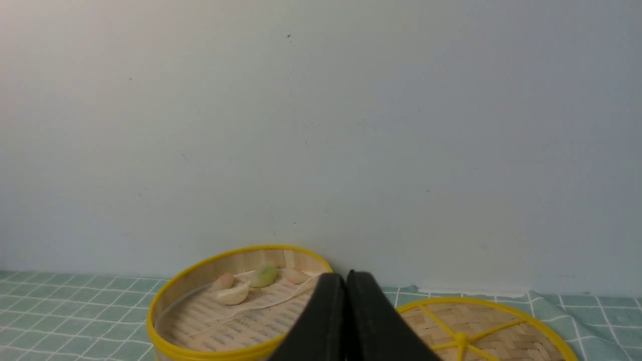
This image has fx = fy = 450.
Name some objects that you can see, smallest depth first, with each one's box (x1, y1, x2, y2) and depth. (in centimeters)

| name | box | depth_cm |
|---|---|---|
| yellow rimmed woven lid | [397, 297, 577, 361] | 57.0 |
| yellow rimmed woven basket | [146, 245, 332, 361] | 65.0 |
| beige food piece | [216, 282, 250, 305] | 68.0 |
| beige food piece | [210, 272, 235, 291] | 72.3 |
| beige food piece | [282, 268, 310, 284] | 73.0 |
| green food piece | [250, 263, 278, 288] | 73.1 |

